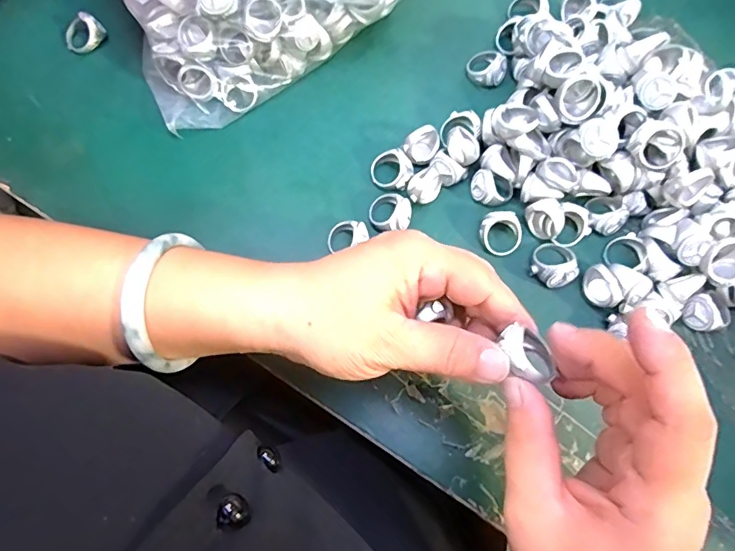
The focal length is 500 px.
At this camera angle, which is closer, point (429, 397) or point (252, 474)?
point (252, 474)

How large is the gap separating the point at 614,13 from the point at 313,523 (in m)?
0.376

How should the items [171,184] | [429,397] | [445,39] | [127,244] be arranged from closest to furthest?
[127,244] → [429,397] → [171,184] → [445,39]

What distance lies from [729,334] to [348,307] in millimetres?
247

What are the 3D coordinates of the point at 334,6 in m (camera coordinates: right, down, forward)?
(-0.021, -0.175, 0.325)

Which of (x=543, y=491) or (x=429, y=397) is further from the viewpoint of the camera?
(x=429, y=397)

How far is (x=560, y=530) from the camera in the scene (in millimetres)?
185

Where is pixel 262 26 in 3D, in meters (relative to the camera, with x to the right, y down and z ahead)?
(-0.066, -0.157, 0.315)

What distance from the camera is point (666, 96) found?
0.292 meters

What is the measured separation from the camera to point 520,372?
21.0cm

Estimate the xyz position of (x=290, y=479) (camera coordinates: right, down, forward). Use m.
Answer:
(-0.032, 0.086, 0.211)

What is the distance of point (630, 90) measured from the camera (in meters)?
0.303

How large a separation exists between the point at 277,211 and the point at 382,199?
2.66 inches

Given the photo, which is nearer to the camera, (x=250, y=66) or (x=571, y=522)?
(x=571, y=522)

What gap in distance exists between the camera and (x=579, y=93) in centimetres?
30.0

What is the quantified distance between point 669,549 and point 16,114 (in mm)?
414

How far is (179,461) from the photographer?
17.4 cm

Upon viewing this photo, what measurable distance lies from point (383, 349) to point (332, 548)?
3.04 inches

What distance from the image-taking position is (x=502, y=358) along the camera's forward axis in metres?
0.210

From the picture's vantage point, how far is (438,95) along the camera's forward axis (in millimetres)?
349

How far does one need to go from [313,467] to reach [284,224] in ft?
0.480

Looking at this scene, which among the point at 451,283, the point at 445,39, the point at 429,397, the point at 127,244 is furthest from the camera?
the point at 445,39

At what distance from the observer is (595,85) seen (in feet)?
0.965
